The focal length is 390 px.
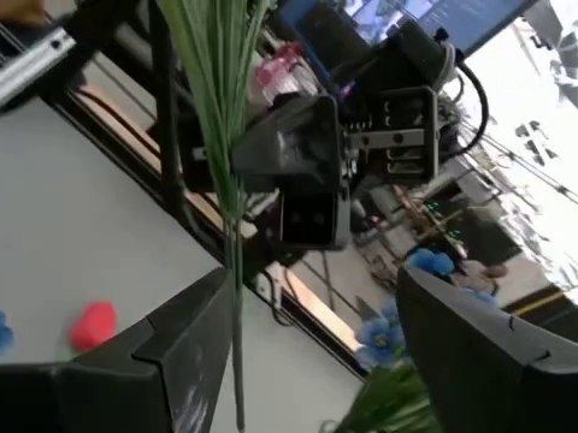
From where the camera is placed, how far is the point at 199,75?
6.46 inches

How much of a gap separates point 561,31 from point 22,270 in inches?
172.68

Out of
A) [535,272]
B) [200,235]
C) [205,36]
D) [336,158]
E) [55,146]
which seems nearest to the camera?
[205,36]

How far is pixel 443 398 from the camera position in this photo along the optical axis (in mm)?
82

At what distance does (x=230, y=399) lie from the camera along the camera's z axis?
1.456 feet

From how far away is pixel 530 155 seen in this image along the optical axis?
14.451 ft

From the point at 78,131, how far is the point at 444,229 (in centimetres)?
482.3

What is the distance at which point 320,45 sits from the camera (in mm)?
1081

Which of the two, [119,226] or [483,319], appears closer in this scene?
[483,319]

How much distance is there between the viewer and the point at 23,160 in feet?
1.355

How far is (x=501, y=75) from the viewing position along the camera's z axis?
416.3 centimetres

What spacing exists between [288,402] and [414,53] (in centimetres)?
45.1

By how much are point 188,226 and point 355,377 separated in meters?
0.422

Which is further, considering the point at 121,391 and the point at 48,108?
the point at 48,108

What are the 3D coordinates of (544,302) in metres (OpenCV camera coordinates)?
(2.990, 1.008, 4.576)

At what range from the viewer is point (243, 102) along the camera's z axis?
7.31 inches

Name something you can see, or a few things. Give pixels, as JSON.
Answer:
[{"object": "thin green stem", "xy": [236, 277]}]

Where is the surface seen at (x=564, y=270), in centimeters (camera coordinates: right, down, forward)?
(314.9, 61.5, 448.7)
